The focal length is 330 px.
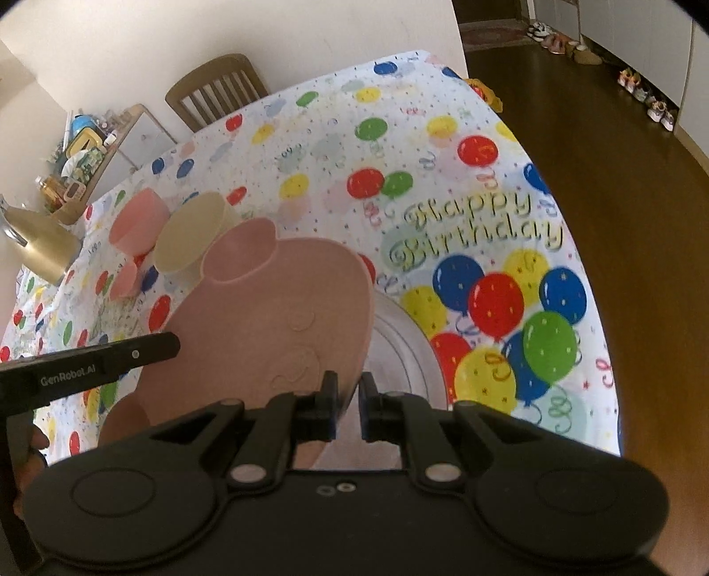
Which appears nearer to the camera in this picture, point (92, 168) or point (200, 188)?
point (200, 188)

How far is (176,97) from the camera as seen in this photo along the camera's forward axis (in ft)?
3.327

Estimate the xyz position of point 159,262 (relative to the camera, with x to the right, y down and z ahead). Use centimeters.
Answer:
(-21.3, -4.5, 33.1)

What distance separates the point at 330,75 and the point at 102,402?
2.171ft

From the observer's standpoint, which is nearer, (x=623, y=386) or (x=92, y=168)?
(x=623, y=386)

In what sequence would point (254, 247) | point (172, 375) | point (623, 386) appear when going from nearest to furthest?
point (172, 375) < point (254, 247) < point (623, 386)

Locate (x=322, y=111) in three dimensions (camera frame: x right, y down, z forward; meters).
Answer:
(-0.038, -0.294, 0.449)

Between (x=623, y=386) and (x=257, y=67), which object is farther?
(x=257, y=67)

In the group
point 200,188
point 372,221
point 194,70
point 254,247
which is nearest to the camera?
point 254,247

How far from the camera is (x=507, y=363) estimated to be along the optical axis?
0.215 meters

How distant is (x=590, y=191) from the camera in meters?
1.028

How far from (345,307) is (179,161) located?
0.593m

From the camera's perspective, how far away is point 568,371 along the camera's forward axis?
193 millimetres

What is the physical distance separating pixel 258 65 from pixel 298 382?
1.297m

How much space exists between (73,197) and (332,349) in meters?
1.078

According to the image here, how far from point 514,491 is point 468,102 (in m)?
0.439

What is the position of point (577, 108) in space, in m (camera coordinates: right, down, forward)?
(1.241, -1.039, 1.218)

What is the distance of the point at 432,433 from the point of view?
0.073 meters

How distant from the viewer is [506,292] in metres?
0.237

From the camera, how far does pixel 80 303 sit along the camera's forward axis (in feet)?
1.630

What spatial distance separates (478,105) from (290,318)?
36.1 centimetres

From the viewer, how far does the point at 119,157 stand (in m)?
0.904

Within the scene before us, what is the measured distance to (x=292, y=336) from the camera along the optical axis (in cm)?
18.4
